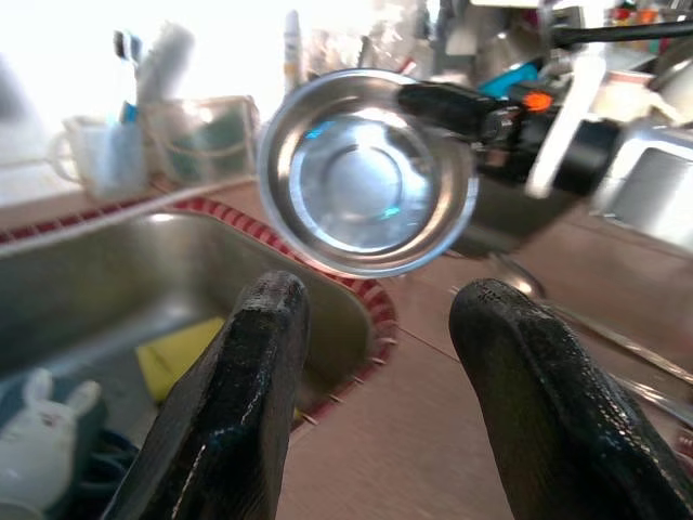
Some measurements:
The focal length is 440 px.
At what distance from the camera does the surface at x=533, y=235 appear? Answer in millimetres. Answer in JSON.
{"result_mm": 454}
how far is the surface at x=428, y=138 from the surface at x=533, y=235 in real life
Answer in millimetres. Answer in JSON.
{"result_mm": 218}
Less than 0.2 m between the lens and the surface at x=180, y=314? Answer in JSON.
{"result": false}
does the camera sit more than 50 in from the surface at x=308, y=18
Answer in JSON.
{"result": false}
